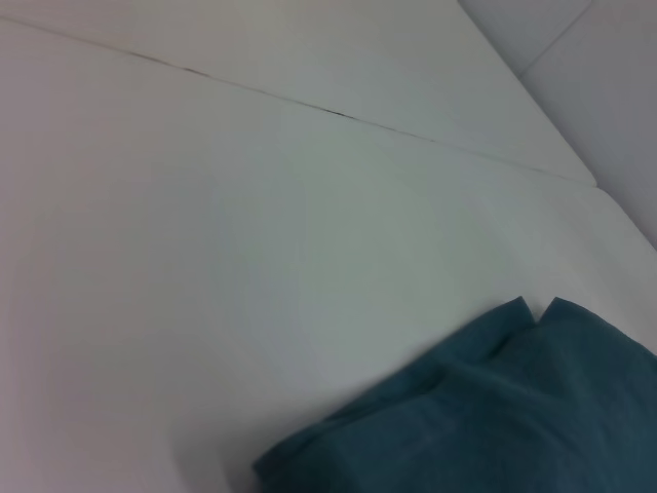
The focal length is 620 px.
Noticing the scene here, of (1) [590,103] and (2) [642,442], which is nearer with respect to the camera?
(2) [642,442]

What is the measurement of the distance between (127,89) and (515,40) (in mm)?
679

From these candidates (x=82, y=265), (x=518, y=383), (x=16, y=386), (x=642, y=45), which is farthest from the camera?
(x=642, y=45)

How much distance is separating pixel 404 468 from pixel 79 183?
16.2cm

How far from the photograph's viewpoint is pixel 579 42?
77.2 cm

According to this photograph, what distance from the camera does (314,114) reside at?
0.39 m

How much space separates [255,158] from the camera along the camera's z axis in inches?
12.39

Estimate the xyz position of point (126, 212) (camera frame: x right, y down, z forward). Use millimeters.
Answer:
(-73, -15, 236)

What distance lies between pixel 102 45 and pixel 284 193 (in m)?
0.11

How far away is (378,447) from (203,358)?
7.6 cm

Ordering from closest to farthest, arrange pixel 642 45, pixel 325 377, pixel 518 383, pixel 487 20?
pixel 325 377 < pixel 518 383 < pixel 642 45 < pixel 487 20

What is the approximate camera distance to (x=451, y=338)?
1.049ft

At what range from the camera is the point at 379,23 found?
59.5 centimetres

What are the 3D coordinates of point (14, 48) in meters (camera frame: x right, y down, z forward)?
(-0.124, -0.082, 0.256)

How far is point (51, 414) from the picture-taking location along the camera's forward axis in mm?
172

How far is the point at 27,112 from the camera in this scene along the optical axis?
23.8 cm

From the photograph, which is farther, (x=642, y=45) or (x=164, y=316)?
(x=642, y=45)

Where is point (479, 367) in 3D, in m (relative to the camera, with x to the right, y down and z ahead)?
(0.079, 0.058, 0.312)

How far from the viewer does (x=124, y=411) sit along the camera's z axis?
0.607 feet

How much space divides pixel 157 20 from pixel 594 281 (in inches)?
15.19

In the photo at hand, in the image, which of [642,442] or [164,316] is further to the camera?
[642,442]

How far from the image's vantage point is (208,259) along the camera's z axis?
248 mm
